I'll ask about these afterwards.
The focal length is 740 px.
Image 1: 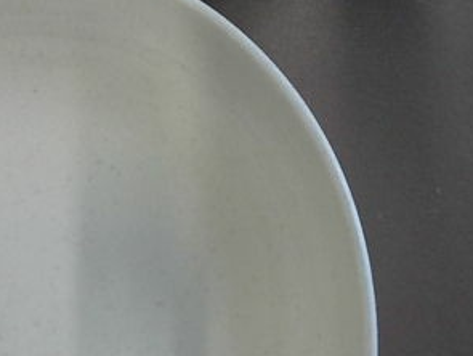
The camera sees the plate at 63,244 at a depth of 0.214m.
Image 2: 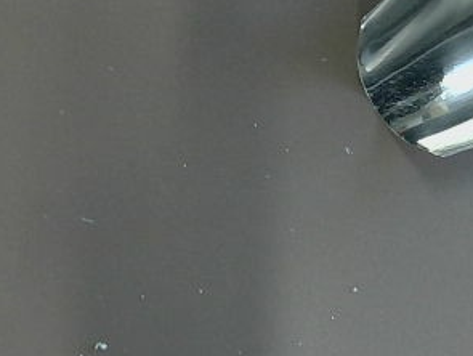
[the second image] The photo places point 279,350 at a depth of 0.344m.
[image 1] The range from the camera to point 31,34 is 0.217m.
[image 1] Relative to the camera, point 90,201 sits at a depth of 0.214m.
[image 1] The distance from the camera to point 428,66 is 0.203m.
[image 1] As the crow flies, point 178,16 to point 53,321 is 0.090m.
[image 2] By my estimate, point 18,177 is 0.356m from the camera.
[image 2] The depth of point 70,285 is 0.356m.
